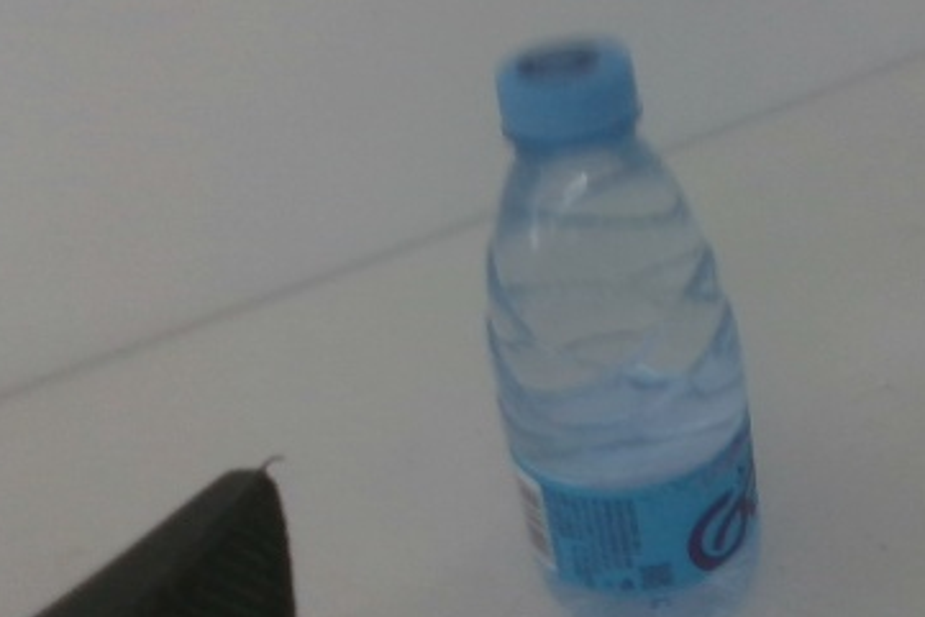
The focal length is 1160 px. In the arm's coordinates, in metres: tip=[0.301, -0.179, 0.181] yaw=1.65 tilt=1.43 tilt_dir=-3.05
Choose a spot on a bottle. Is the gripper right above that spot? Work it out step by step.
Bottle: pixel (657, 513)
Where the gripper would land: below the picture
Offset right in the picture ≈ -0.004 m
Offset up in the picture ≈ 0.131 m
Picture right, in the arm's axes = (cos(yaw), sin(yaw)) = (cos(1.65), sin(1.65)) = (-0.079, 0.997)
Picture up, in the arm's axes = (-sin(yaw), cos(yaw)) = (-0.997, -0.079)
Move = offset right × picture right + offset up × picture up = -0.004 × (-0.079, 0.997) + 0.131 × (-0.997, -0.079) = (-0.130, -0.014) m
Goal = tip + move = (0.301, -0.179) + (-0.130, -0.014) = (0.171, -0.193) m
Distance to move = √((-0.130)² + (-0.014)²) = 0.131 m
Lined up (within 0.02 m)? 0.131 ≥ 0.02, so no
